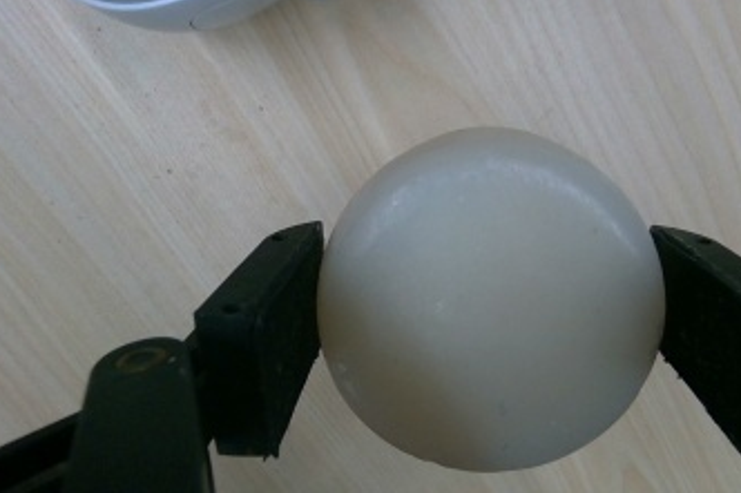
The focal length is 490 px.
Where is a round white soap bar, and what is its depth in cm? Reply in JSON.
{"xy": [492, 297], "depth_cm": 7.7}
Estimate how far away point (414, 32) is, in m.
0.186
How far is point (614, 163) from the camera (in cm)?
20.7
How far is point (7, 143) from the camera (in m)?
0.177
